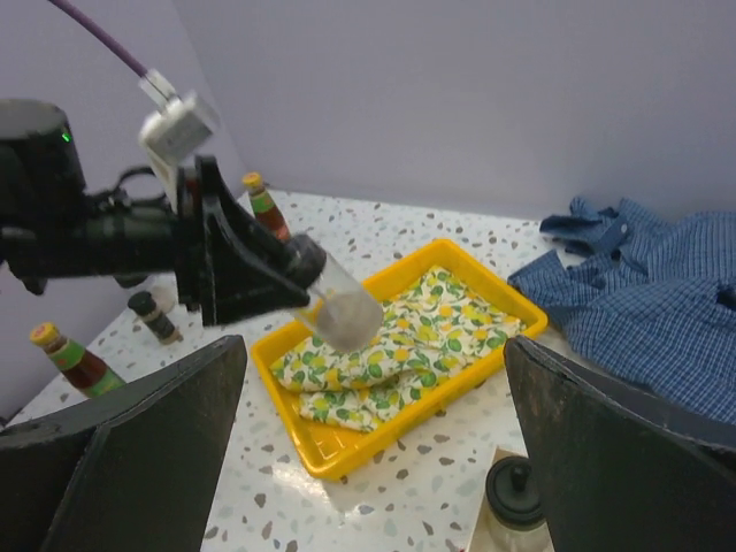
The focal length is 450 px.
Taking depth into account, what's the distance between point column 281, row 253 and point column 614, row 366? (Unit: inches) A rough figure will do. About 17 inches.
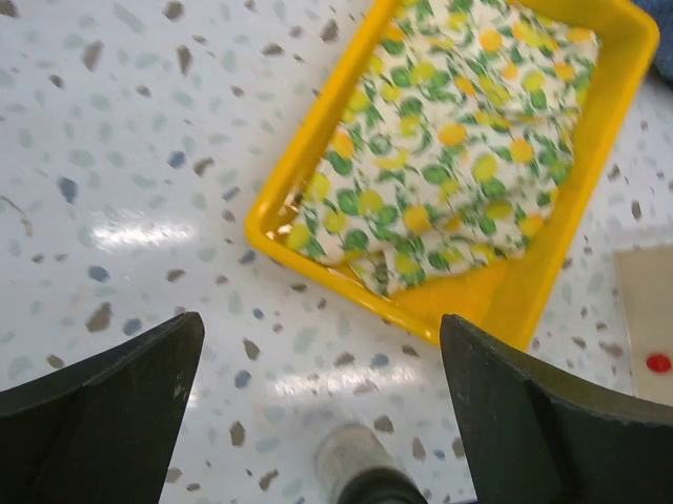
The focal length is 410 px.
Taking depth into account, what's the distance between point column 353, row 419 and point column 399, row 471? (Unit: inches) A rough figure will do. About 4 inches.
